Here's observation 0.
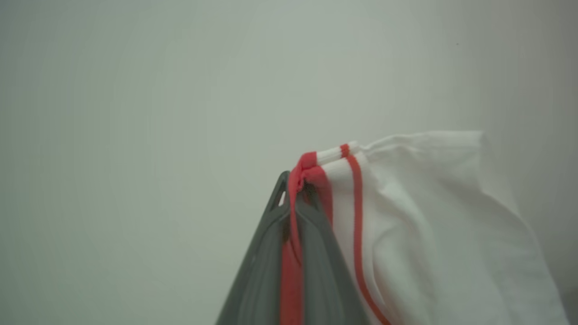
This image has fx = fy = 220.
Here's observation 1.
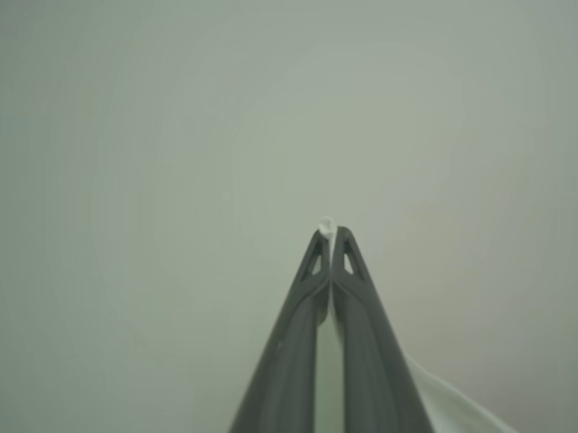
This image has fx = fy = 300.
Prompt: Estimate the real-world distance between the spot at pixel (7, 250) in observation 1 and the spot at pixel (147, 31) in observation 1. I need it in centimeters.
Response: 25.5

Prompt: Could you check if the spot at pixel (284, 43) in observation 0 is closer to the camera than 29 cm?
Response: no

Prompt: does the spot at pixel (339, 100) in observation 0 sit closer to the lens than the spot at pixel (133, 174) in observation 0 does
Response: no

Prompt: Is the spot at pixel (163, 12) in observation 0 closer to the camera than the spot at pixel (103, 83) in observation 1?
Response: no

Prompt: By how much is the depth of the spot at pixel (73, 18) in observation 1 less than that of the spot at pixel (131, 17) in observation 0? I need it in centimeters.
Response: 5.9

